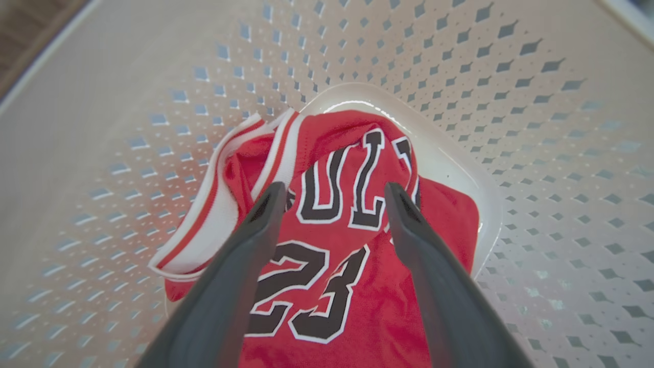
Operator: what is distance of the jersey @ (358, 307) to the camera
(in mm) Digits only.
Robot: 152
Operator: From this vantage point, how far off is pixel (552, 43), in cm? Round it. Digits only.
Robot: 9
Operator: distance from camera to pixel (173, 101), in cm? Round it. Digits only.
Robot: 10
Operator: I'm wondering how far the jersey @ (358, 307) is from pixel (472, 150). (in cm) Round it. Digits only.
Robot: 12
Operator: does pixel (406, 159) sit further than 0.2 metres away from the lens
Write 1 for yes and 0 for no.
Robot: 0
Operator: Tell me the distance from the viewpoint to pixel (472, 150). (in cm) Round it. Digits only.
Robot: 16
